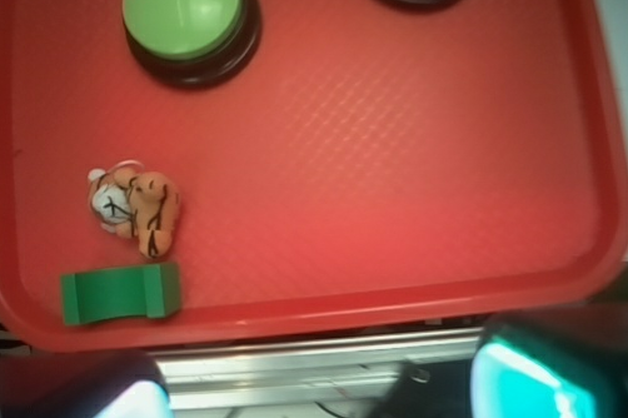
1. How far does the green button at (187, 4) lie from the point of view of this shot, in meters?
0.238 m
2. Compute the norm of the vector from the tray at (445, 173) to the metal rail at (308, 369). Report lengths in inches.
5.9 in
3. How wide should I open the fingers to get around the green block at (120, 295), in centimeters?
3.0 cm
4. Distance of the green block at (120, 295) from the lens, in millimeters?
236 mm
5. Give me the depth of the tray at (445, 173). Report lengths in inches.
10.3 in
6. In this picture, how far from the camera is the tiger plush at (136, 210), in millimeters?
231 mm
